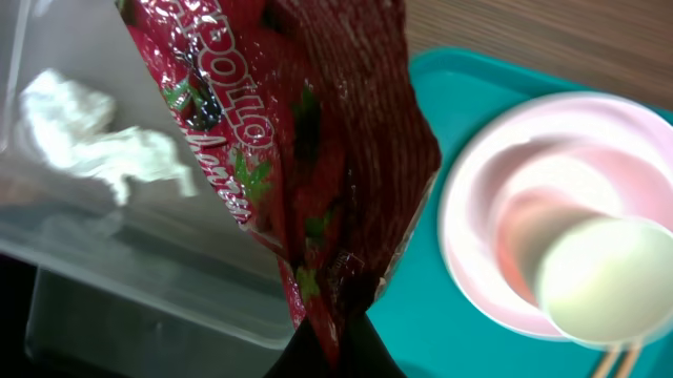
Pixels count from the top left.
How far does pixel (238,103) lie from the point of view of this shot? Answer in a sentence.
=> Looking through the camera, pixel (238,103) is about 82 mm away.
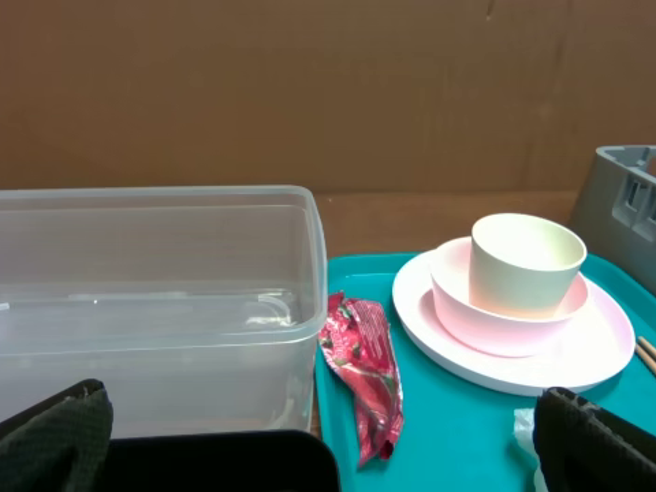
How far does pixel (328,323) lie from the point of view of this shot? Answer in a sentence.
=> Looking through the camera, pixel (328,323) is about 343 mm away.
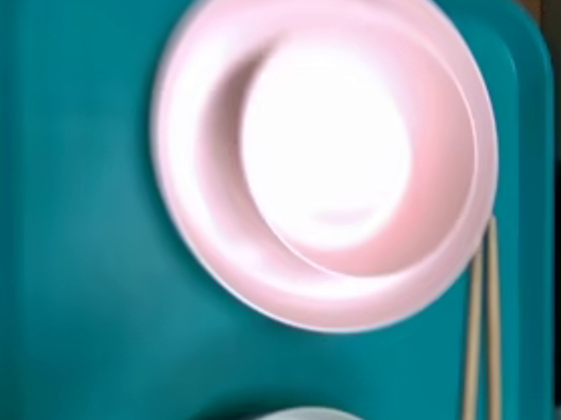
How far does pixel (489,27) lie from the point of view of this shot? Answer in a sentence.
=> Looking through the camera, pixel (489,27) is about 384 mm away.
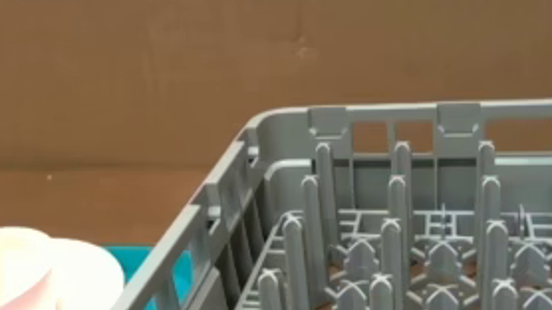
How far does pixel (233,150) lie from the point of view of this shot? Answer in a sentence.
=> Looking through the camera, pixel (233,150) is about 428 mm away.
